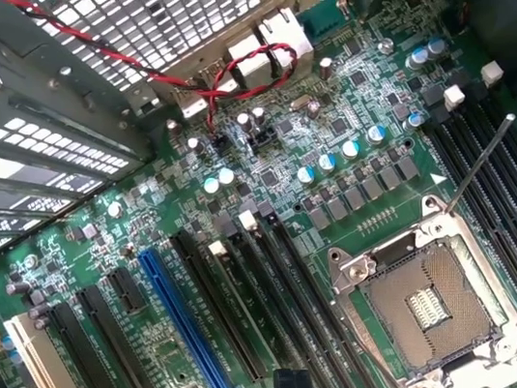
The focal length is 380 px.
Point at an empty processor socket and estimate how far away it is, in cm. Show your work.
Location: (431, 309)
Edge pixels: (407, 258), (459, 355)
Apparent size = √((459 - 407)² + (355 - 258)²) = 110 px
True size ≈ 5.7 cm
Depth = focal length × true size / apparent size = 380 × 5.7 / 110 = 19.7 cm
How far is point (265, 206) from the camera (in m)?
0.188
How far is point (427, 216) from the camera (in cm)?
19.6
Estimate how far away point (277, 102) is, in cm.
20.5
